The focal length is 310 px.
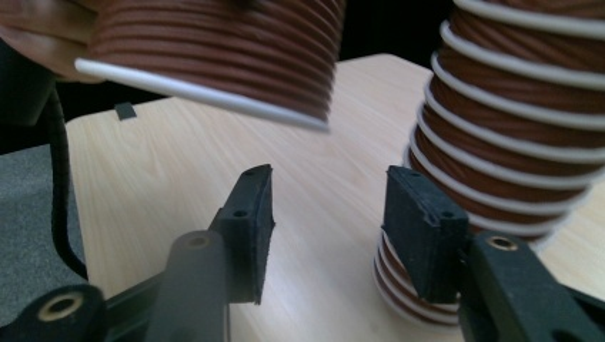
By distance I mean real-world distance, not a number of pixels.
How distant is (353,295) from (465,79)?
164 millimetres

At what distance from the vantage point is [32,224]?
1.114 metres

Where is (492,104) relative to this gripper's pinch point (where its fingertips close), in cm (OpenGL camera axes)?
(6.4, 3.2, -0.6)

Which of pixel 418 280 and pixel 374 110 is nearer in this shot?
pixel 418 280

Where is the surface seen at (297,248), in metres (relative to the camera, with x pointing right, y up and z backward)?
(-0.004, -0.064, -0.255)

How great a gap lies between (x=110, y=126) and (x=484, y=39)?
1.368 ft

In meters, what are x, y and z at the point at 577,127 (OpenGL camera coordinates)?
(0.098, 0.015, -0.109)

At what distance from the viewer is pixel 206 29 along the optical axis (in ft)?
0.309

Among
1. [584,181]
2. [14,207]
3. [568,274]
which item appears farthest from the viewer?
[14,207]

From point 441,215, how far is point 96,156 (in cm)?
37.5

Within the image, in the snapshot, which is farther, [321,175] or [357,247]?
[321,175]

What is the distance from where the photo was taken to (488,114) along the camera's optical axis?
0.122 m

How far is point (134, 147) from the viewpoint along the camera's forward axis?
357mm

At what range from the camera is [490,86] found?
4.63 inches

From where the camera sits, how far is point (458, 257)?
7.5cm

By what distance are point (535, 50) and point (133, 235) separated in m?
0.284

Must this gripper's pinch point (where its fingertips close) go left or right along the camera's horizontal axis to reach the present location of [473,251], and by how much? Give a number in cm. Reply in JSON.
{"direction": "right", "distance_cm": 3.0}

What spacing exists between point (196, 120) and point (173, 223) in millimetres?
182

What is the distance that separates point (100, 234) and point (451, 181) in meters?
0.268

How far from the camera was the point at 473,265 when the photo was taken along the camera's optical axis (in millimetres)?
69

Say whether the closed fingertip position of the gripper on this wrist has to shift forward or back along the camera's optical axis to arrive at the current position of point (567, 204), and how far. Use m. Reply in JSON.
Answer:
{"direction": "forward", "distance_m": 0.023}

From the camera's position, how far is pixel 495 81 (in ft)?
0.380

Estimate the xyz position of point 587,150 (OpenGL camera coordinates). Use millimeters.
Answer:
(107, 8, -115)

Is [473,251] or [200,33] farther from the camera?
[200,33]

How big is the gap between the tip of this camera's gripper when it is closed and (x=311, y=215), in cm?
17.5

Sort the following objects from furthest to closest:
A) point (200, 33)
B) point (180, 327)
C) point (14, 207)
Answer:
point (14, 207), point (200, 33), point (180, 327)

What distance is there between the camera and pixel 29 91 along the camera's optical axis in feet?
0.440
